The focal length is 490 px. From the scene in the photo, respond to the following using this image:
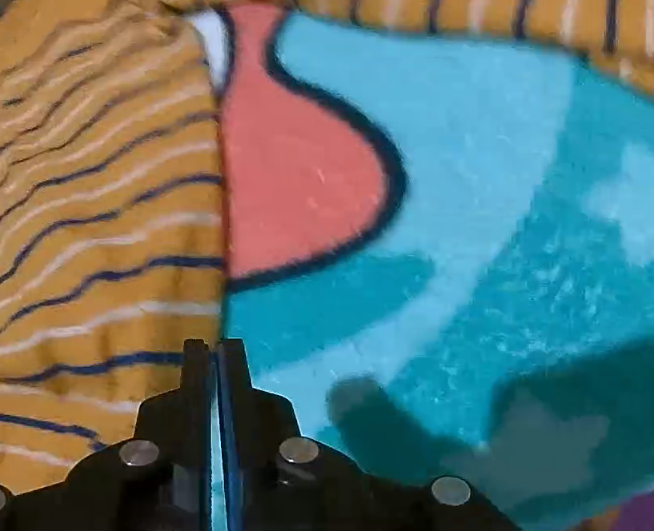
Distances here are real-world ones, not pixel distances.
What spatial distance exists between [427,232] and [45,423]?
0.653 ft

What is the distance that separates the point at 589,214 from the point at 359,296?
93 millimetres

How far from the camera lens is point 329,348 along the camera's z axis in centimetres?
18.6

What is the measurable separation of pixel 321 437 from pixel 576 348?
0.095 m

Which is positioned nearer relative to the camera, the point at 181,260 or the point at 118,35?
the point at 181,260

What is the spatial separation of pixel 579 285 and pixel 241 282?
13.6cm

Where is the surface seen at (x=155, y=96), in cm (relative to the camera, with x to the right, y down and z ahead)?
(-9.4, -9.6, 25.4)

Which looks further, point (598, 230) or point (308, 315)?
point (308, 315)

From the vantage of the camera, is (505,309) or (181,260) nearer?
(505,309)

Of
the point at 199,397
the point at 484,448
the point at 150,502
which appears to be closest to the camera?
the point at 150,502

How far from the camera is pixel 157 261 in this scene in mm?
208

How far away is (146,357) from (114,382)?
2.1 cm

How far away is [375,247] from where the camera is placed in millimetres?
193

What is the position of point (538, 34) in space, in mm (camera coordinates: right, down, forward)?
(93, -90, 176)

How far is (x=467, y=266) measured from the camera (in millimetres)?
176

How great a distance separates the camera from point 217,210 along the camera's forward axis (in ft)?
0.708

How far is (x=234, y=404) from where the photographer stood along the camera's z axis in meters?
0.095

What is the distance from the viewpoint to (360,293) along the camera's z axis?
0.619ft

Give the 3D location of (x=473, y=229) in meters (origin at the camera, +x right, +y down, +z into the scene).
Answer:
(0.056, -0.012, 0.180)

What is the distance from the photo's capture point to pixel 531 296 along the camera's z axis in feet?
0.535

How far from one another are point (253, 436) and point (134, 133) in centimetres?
21.4

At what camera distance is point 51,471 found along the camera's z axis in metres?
0.197

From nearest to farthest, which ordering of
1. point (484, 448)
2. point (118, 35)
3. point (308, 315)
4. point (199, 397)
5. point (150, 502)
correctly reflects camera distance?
point (150, 502) < point (199, 397) < point (484, 448) < point (308, 315) < point (118, 35)
